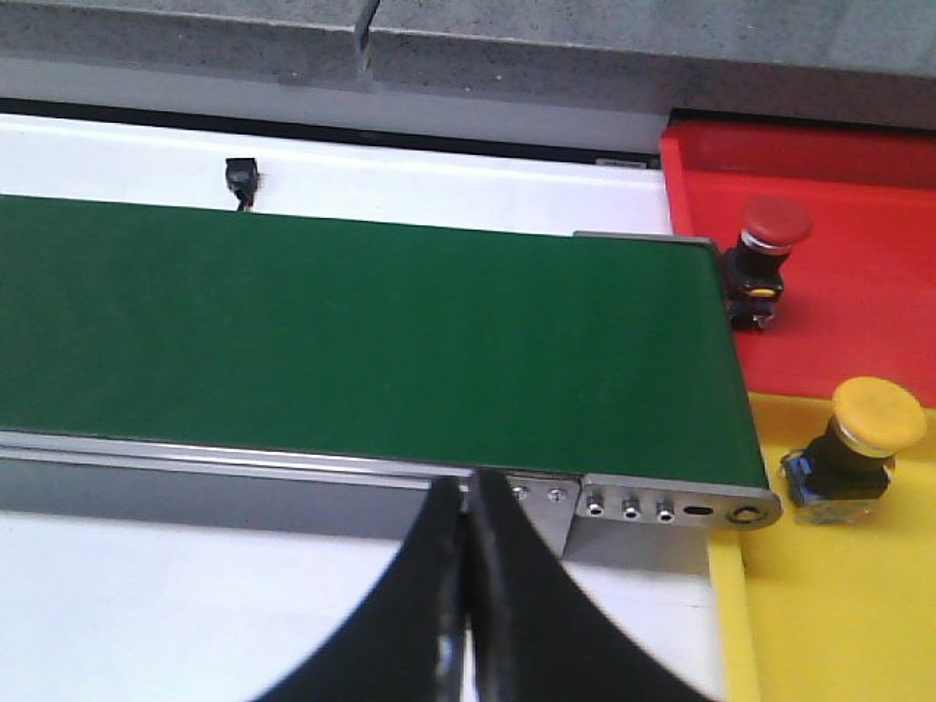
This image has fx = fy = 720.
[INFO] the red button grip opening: 3.5 cm
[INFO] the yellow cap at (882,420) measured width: 3.6 cm
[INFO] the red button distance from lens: 39.3 cm
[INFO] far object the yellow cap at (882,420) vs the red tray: the red tray
